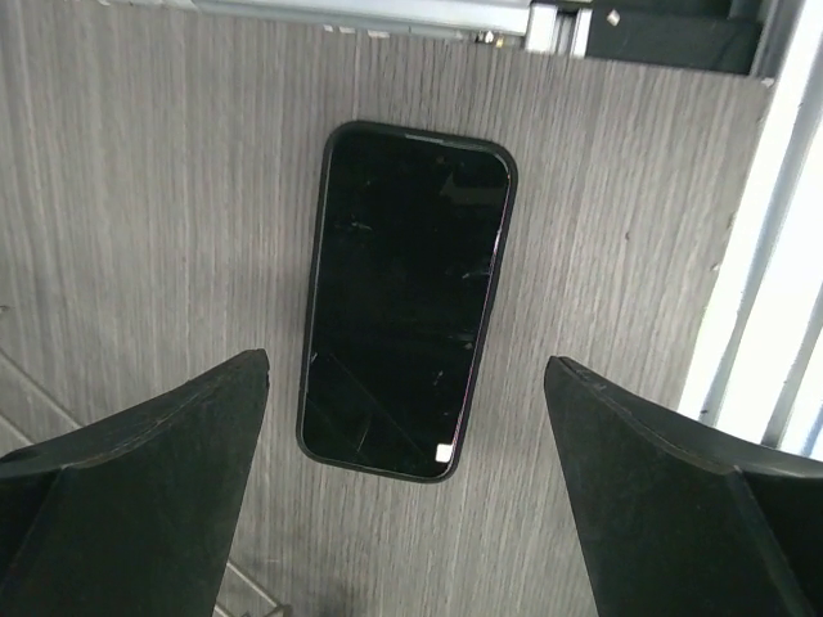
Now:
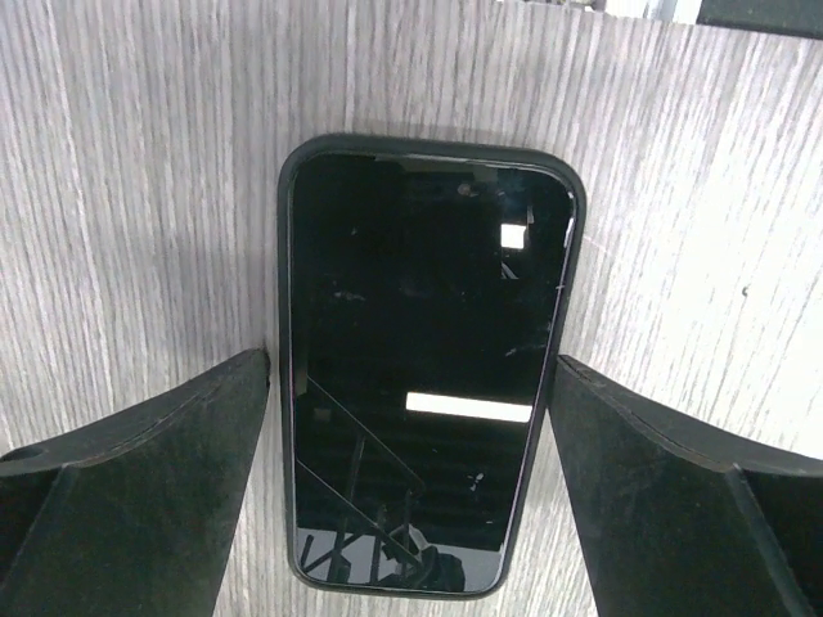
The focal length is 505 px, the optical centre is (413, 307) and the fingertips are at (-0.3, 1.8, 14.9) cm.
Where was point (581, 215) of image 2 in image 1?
[514, 183]
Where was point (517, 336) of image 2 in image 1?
[470, 265]
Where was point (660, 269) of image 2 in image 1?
[564, 218]
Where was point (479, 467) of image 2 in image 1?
[440, 367]
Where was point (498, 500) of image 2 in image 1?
[454, 395]
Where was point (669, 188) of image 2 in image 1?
[565, 160]
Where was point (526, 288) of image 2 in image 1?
[478, 230]
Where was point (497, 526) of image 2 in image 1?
[452, 417]
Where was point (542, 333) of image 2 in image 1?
[487, 263]
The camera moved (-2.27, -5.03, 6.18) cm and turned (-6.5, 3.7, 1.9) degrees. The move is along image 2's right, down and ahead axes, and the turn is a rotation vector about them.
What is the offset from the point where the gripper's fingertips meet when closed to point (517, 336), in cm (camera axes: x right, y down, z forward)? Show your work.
Same point in image 1: (470, 265)
Lens distortion: small
Without the rotation = (470, 265) rotated by (6.5, -3.7, -1.9) degrees = (435, 206)
Shift in y = 206 - 336 = -130 px
Pixels from centre = 206 - 307 = -101 px
Depth = (focal length × move down - pixels from centre × move ahead) / shift = (505 × (-5.03) - (-101) × 6.18) / (-130) = (-2540.15 - (-624.18)) / (-130) = -1915.97 / (-130) = 14.7 cm
Right of the camera = (x - centre x) × depth / focal length = (517 - 413) × 14.7 / 505 = 3.0 cm
Down from the camera = (y - centre y) × depth / focal length = (336 - 307) × 14.7 / 505 = 0.8 cm
From the fingertips = (right, down, depth) - fingertips = (3.0, 0.8, 14.7) - (-0.3, 1.8, 14.9) = (3.3, -1.0, -0.2) cm
Is that point where the fingertips would close? maybe
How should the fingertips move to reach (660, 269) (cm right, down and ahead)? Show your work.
Same point in image 1: (564, 218)
Lens distortion: small
Without the rotation = (564, 218) rotated by (6.5, -3.7, -1.9) degrees = (529, 155)
Shift in x = 529 - 660 = -131 px
Pixels from centre = 529 - 413 = 116 px
Depth = (focal length × move right - pixels from centre × move ahead) / shift = (505 × (-2.27) - 116 × 6.18) / (-131) = (-1146.35 - 716.88) / (-131) = -1863.23 / (-131) = 14.2 cm
Right of the camera = (x - centre x) × depth / focal length = (660 - 413) × 14.2 / 505 = 6.9 cm
Down from the camera = (y - centre y) × depth / focal length = (269 - 307) × 14.2 / 505 = -1.1 cm
From the fingertips = (right, down, depth) - fingertips = (6.9, -1.1, 14.2) - (-0.3, 1.8, 14.9) = (7.2, -2.9, -0.7) cm
Is that point where the fingertips would close? no
